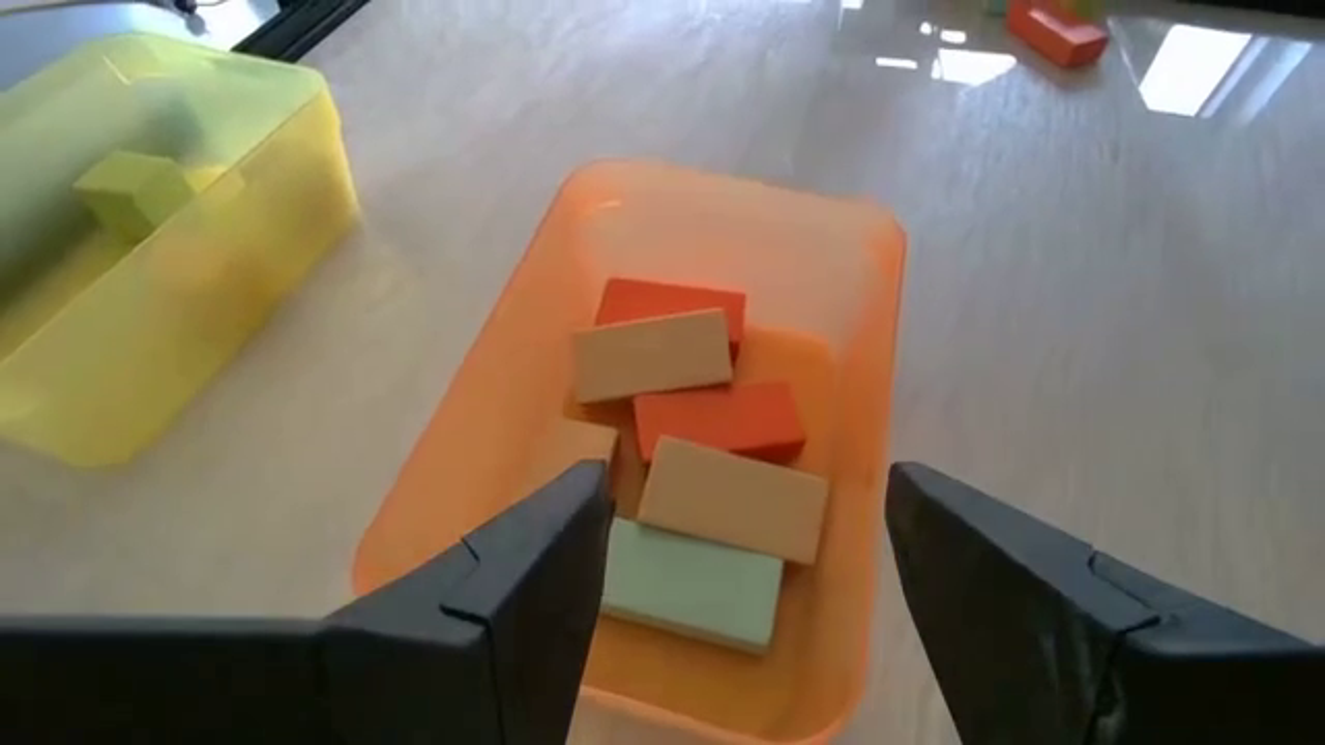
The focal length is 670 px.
How wide should I open the fingers to get around the natural wood block near (733, 499)? Round it. Reply in plain English.
=> 3 centimeters wide.
How long is the natural wood block near (733, 499) in reality? Round it. Reply in plain English.
=> Best guess, 6 centimeters.
Please tell me whether the pale green block near (688, 586) or the orange block near (738, 416) is farther from the camera. Reply in plain English.
=> The orange block, I'd say.
